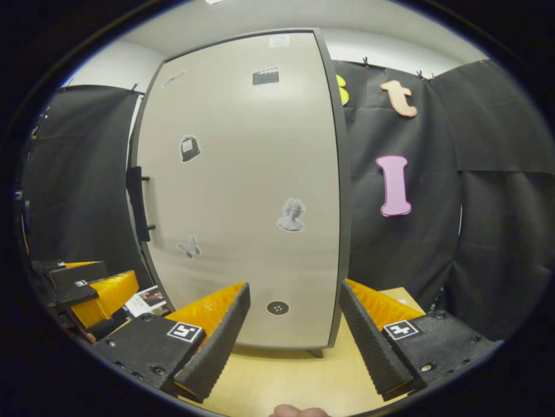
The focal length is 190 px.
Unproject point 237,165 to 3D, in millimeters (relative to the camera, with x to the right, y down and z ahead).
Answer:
(-60, -74, 270)

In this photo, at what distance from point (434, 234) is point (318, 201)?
3.380ft

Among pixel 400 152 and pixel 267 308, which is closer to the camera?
pixel 267 308

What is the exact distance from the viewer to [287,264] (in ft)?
0.93

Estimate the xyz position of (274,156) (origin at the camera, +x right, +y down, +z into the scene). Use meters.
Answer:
(-0.005, -0.086, 0.261)

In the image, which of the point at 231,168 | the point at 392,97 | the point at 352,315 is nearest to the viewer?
the point at 352,315

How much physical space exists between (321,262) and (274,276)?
0.08m

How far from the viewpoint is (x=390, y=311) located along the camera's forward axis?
0.276 ft

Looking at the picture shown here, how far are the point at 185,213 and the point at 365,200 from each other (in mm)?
840

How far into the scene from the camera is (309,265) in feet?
0.91

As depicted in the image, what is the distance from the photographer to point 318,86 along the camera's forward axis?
23.2 centimetres

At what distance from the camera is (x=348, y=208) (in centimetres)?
25.6

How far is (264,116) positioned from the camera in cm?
25.3

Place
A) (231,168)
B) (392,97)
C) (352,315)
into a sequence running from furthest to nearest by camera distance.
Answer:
(392,97) > (231,168) > (352,315)

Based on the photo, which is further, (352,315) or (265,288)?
(265,288)

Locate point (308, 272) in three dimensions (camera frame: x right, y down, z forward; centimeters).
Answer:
(4.9, 11.7, 28.0)

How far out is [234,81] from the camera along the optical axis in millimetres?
249

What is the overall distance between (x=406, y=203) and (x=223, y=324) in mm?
1022

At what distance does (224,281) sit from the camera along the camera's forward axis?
0.31 meters

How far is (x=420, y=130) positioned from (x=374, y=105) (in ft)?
0.99

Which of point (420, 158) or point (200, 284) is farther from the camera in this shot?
point (420, 158)

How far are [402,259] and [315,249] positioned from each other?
94.2cm

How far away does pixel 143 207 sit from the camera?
28.3 centimetres
